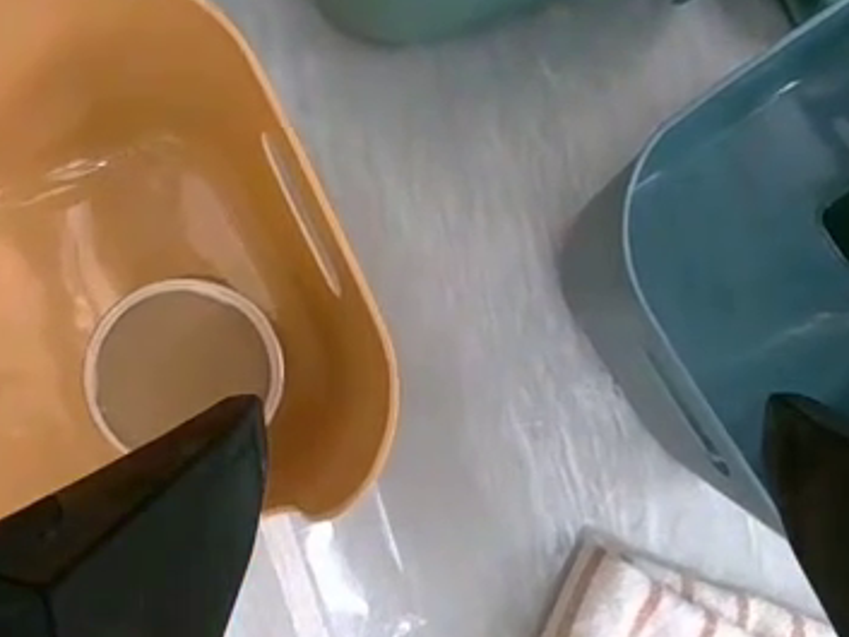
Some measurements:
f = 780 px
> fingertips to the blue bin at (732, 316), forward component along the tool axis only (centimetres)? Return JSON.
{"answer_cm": 26.8}
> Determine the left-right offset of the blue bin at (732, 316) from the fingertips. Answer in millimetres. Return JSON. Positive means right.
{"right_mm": 135}
